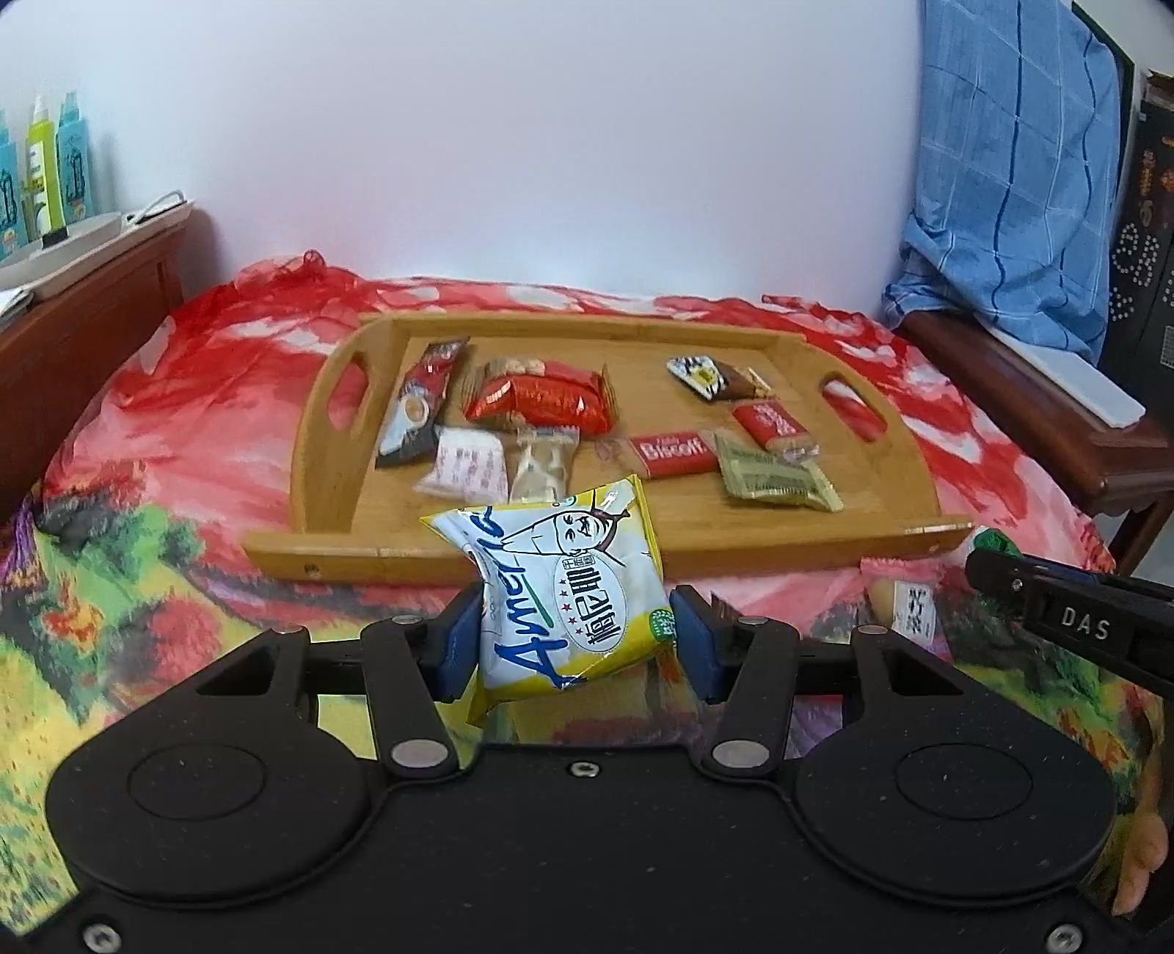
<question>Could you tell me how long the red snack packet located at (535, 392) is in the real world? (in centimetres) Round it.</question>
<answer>8</answer>
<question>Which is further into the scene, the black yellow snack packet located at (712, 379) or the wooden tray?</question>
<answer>black yellow snack packet</answer>
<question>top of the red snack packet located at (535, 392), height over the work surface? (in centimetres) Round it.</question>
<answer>5</answer>
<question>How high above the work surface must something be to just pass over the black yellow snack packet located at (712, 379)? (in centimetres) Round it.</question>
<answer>3</answer>
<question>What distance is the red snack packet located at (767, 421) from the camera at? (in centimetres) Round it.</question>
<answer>34</answer>
